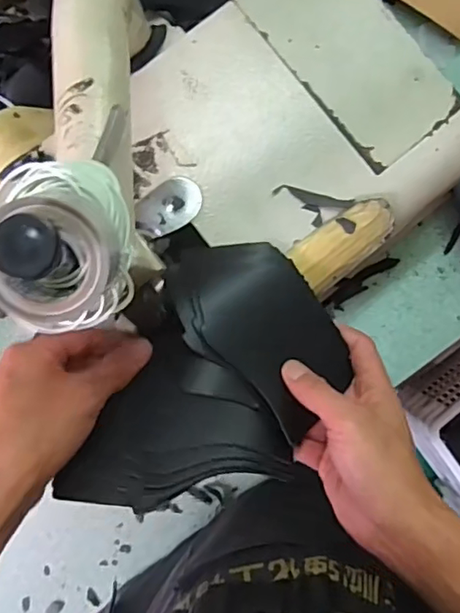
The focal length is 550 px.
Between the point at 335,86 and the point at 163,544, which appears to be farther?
the point at 163,544

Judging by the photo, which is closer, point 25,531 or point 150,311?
point 150,311

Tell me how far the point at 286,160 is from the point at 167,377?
18.0 cm

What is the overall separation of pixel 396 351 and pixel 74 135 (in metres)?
0.380

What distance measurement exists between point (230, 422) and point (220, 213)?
0.153m

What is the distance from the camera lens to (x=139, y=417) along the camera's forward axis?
1.277 ft

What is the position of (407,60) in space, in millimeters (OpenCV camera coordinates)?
(135, -189, 397)

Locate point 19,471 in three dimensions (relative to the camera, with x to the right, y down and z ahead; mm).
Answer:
(-112, 86, 314)

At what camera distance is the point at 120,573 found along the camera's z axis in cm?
54.9

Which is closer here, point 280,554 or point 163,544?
point 280,554

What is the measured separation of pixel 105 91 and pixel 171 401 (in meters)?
0.213

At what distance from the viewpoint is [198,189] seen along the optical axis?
402 mm

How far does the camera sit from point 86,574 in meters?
0.550

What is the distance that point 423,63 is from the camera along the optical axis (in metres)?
0.396

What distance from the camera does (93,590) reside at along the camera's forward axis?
549 mm

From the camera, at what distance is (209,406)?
1.340 feet

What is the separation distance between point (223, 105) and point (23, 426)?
0.254 meters

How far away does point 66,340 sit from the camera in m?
0.367

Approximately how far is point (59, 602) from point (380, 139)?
1.647 feet

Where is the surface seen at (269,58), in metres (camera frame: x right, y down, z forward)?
(0.030, -0.188, 0.398)

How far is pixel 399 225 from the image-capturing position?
1.365ft
